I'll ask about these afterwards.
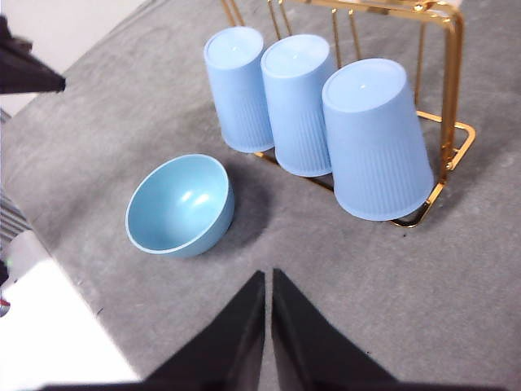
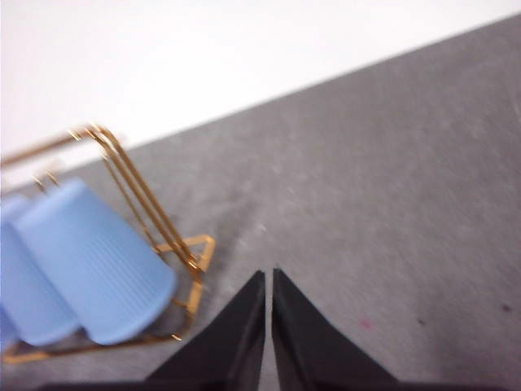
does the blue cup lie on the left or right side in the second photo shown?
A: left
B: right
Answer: A
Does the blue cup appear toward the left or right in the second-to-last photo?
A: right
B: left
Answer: A
